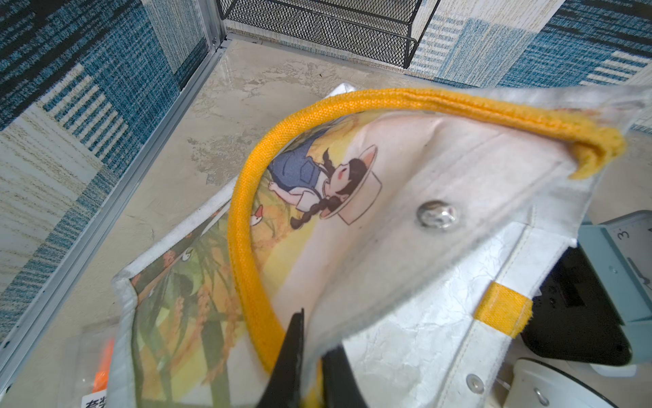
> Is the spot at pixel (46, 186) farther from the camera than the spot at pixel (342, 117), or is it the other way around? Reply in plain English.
I think the spot at pixel (46, 186).
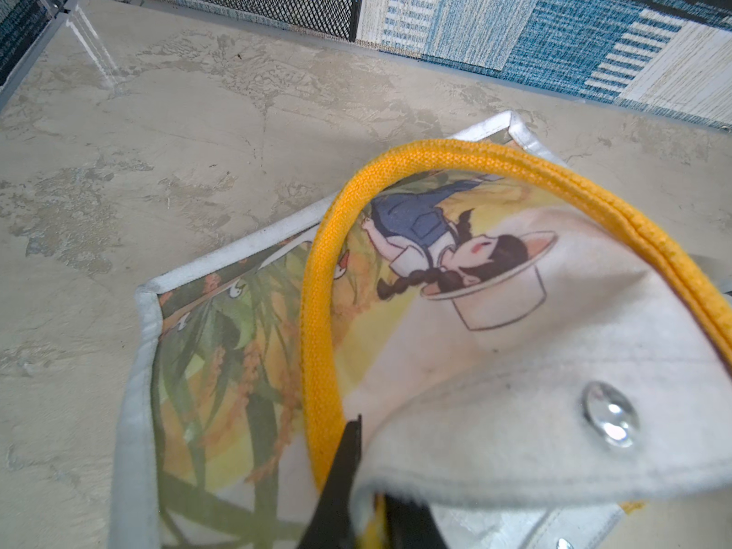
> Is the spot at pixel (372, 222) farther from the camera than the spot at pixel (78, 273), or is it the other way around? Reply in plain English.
I think the spot at pixel (78, 273).
